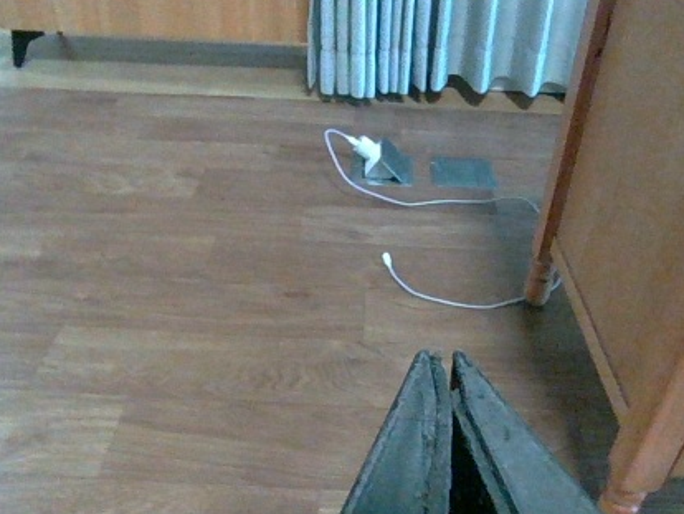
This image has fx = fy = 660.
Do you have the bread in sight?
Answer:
no
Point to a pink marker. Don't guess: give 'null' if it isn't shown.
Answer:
null
